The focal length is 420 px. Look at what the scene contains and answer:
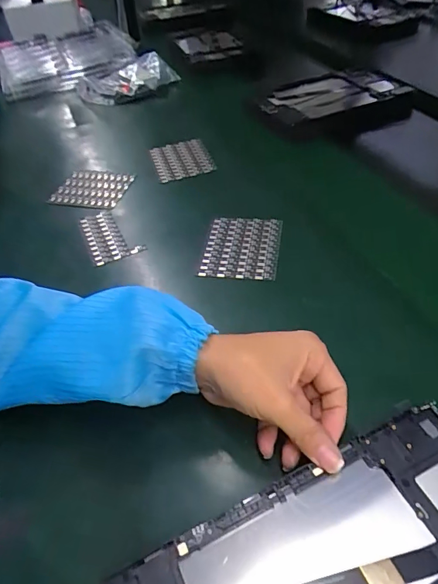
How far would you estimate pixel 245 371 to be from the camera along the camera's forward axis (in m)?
0.271

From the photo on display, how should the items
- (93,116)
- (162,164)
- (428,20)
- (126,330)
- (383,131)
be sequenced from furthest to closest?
1. (428,20)
2. (93,116)
3. (383,131)
4. (162,164)
5. (126,330)

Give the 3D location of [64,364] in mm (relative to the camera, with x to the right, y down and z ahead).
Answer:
(-108, 50, 295)

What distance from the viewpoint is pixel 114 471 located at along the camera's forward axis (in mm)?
317

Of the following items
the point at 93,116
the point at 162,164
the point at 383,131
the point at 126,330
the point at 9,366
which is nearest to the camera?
the point at 126,330

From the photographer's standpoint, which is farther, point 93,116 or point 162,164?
point 93,116

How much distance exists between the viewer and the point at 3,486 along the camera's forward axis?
315 mm

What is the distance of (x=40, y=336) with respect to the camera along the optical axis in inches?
12.34

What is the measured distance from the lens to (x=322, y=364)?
0.293 m

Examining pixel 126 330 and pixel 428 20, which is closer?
pixel 126 330

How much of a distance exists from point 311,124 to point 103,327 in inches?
20.85

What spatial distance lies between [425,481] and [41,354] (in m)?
0.268

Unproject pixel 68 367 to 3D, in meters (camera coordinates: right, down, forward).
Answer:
(-0.104, 0.052, 0.293)

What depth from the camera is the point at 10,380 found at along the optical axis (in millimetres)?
310

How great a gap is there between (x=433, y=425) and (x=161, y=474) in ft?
0.630

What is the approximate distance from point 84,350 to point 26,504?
12.4 cm

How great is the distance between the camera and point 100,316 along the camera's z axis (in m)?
0.300

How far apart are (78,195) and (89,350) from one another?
0.355 metres

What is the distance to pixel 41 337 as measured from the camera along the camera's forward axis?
1.026ft

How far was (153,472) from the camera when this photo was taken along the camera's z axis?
31.2cm

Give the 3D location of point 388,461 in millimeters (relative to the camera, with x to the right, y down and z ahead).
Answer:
(108, 108, 271)

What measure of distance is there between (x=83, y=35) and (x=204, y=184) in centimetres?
67.4

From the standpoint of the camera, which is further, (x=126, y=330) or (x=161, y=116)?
(x=161, y=116)
